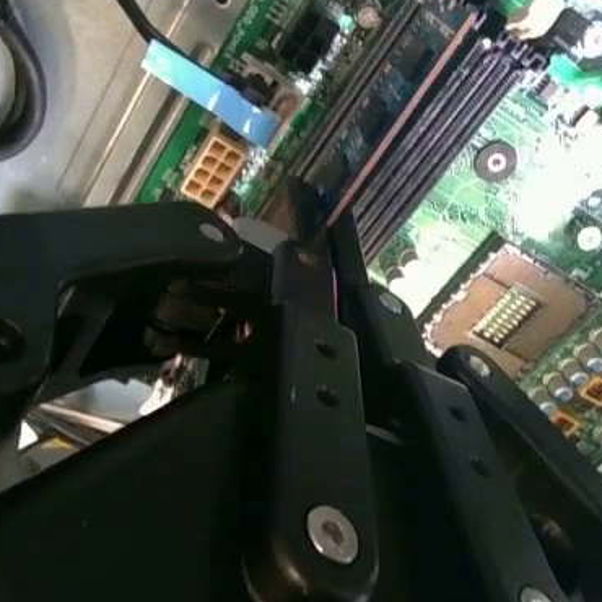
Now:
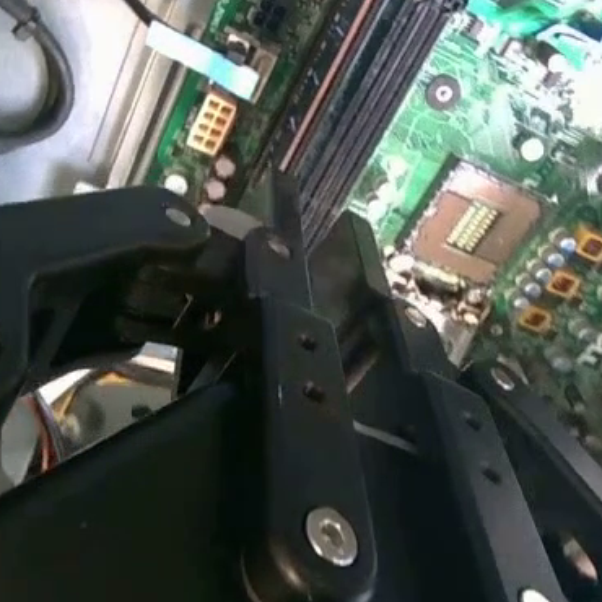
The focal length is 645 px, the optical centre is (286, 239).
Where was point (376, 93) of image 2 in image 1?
[419, 154]
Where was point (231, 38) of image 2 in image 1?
[250, 69]
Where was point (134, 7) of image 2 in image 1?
[131, 15]
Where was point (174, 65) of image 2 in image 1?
[172, 94]
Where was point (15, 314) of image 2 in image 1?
on the gripper
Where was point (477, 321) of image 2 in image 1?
hidden
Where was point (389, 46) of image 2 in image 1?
[443, 100]
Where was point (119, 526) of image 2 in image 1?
on the gripper
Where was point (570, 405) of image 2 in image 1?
hidden
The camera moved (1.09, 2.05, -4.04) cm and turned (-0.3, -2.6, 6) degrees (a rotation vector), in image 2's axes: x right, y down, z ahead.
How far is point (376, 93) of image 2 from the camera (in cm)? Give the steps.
Match in image 1: (419, 154)
Lens distortion: small
Corrected for the turn = (419, 154) rotated by (0.3, 2.6, -6) degrees = (440, 135)
Parallax in x = 440 - 376 = 64 px
Pixels from centre = 440 - 286 = 154 px
Depth = (focal length · move right - pixels from centre · move ahead) / parallax = (645 · 1.09 - 154 · (-4.04)) / 64 = (703.05 - (-622.16)) / 64 = 1325.21 / 64 = 20.7 cm
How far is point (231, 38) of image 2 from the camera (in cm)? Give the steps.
Match in image 1: (250, 69)
Lens distortion: small
Corrected for the turn = (250, 69) rotated by (0.3, 2.6, -6) degrees = (261, 69)
Parallax in y = 69 - 38 = 31 px
Pixels from centre = 69 - 239 = -170 px
Depth = (focal length · move down - pixels from centre · move ahead) / parallax = (645 · 2.05 - (-170) · (-4.04)) / 31 = (1322.25 - 686.8) / 31 = 635.45 / 31 = 20.5 cm
